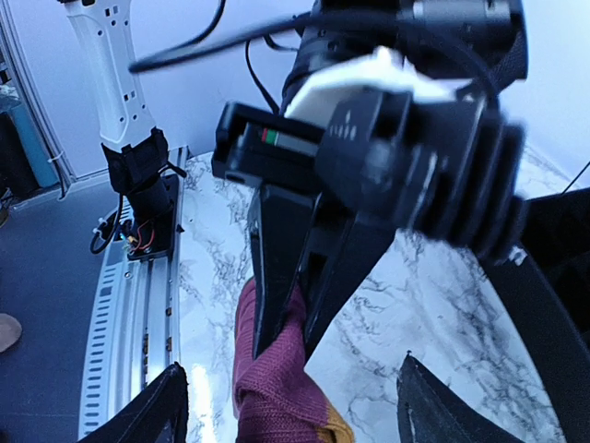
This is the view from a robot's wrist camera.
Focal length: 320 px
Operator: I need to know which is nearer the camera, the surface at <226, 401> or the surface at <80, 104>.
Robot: the surface at <226, 401>
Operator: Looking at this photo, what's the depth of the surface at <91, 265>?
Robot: roughly 414 millimeters
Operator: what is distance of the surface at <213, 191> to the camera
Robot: roughly 517 millimeters
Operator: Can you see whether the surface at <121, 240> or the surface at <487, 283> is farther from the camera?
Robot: the surface at <121, 240>
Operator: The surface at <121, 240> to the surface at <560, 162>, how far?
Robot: roughly 845 millimeters
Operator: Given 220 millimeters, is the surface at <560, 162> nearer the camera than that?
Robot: nope
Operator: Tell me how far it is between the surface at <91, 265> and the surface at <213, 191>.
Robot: roughly 231 millimeters
